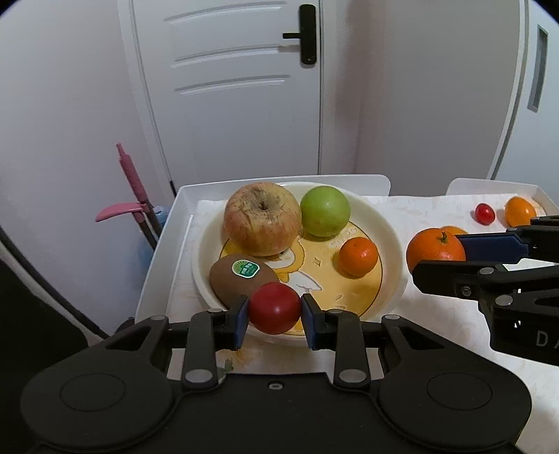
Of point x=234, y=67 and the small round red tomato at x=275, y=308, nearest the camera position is the small round red tomato at x=275, y=308.
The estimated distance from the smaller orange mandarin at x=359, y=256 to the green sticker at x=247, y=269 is 0.098 meters.
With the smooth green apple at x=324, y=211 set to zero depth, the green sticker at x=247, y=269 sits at -0.047 meters.
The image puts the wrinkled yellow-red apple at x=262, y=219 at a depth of 0.217 meters.
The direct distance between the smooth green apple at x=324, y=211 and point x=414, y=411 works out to 0.215 meters.
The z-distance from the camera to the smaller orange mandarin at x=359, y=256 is 0.221 meters.
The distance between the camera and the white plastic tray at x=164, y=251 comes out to 0.235 meters.
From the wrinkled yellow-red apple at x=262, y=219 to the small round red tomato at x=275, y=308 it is 0.098 meters.
